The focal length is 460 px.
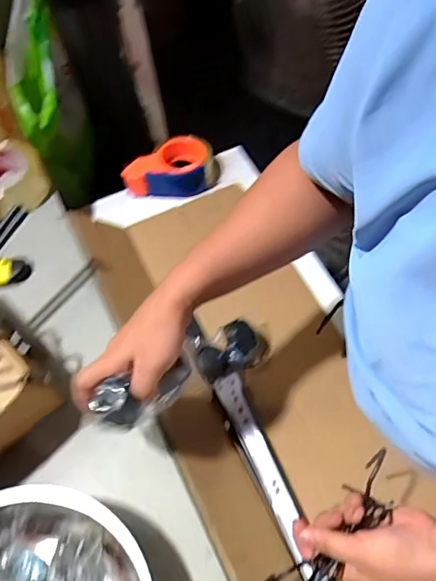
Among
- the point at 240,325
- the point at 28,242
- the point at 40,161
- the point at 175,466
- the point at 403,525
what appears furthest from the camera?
the point at 40,161

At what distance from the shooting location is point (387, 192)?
27.0cm

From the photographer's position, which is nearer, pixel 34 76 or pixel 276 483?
pixel 276 483

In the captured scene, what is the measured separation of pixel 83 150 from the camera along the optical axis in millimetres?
895

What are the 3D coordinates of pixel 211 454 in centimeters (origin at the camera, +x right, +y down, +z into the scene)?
(-0.8, 20.9, 55.2)

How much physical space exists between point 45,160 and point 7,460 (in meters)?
0.489

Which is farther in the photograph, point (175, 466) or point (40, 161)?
point (40, 161)

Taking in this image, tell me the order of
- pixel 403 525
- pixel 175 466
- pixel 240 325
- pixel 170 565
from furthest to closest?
pixel 240 325 > pixel 175 466 > pixel 170 565 > pixel 403 525

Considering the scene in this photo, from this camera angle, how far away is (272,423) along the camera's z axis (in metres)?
0.610

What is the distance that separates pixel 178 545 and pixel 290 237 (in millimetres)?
344

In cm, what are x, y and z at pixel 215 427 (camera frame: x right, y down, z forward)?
(-0.3, 18.5, 58.8)

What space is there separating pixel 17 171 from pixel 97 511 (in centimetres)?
56.0

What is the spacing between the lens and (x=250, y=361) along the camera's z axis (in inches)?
25.63

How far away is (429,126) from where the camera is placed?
0.779 ft

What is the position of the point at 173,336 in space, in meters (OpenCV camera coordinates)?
(-0.040, 0.044, 0.409)

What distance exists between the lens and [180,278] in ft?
1.369

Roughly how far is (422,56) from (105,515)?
44.4 cm

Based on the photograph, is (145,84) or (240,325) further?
(145,84)

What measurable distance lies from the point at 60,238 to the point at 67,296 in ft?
0.459

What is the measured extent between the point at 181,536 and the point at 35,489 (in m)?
0.161

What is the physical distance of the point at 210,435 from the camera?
572 mm

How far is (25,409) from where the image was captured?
19.43 inches

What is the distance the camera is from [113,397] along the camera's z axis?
1.386 feet
